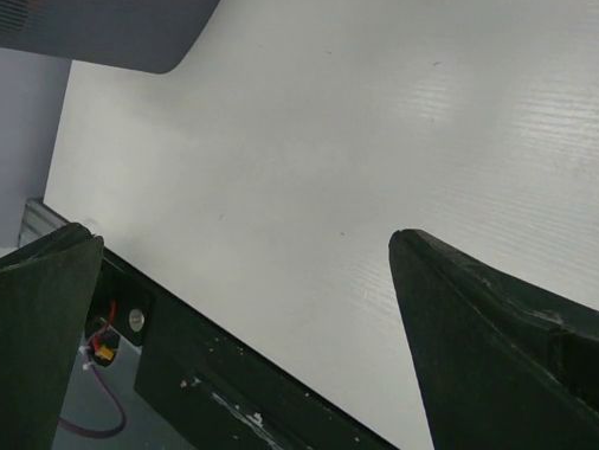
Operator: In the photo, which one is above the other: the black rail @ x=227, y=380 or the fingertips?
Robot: the fingertips
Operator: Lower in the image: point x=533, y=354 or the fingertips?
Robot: point x=533, y=354
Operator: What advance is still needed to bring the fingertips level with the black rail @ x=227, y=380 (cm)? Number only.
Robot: 8.7
